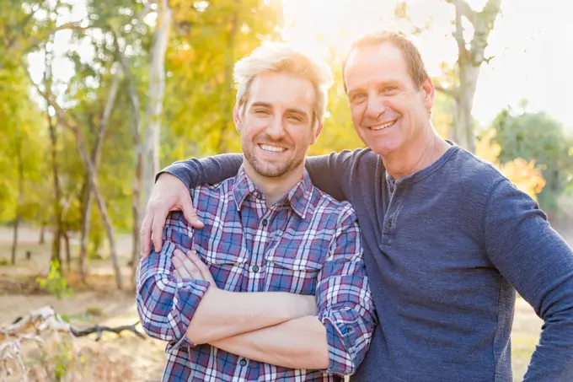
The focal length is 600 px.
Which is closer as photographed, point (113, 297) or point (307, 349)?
point (307, 349)

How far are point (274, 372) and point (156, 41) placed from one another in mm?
8590

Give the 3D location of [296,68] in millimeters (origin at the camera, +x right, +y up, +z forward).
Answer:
(39, 491, 2406)

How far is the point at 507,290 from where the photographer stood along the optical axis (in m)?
2.06

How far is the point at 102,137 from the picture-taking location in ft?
45.3

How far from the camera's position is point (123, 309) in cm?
1098

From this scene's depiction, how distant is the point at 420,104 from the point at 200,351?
1264 millimetres

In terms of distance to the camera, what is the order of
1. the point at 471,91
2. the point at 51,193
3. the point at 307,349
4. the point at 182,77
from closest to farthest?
the point at 307,349
the point at 471,91
the point at 182,77
the point at 51,193

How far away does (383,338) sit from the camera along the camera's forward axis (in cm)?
218

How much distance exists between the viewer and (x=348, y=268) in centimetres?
225

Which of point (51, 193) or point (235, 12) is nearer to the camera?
point (235, 12)

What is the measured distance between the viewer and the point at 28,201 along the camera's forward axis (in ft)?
71.2

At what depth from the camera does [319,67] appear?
2.48 metres

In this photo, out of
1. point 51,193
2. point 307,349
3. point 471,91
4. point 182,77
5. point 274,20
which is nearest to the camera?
point 307,349

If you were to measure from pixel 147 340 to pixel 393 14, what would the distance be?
182 inches

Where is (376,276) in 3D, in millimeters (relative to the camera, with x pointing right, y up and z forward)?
(335, -318, 2238)

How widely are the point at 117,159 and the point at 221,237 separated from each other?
56.7 feet

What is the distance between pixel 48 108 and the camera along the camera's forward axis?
46.2ft

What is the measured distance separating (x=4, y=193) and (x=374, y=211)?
2104cm

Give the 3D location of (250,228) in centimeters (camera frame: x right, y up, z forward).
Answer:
(-14, -15, 241)

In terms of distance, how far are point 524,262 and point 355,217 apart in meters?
0.74

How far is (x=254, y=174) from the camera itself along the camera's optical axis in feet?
8.29

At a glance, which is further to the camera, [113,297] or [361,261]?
[113,297]
